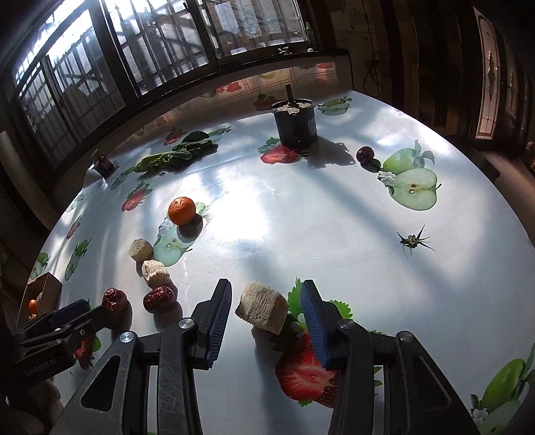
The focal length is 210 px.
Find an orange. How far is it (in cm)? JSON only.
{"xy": [181, 212], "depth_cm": 20.9}
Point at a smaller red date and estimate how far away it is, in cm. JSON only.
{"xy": [158, 299], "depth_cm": 14.5}
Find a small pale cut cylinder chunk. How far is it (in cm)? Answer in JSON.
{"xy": [262, 307], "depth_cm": 11.2}
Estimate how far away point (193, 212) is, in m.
0.21
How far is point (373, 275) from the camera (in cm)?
13.2
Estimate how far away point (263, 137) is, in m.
0.32
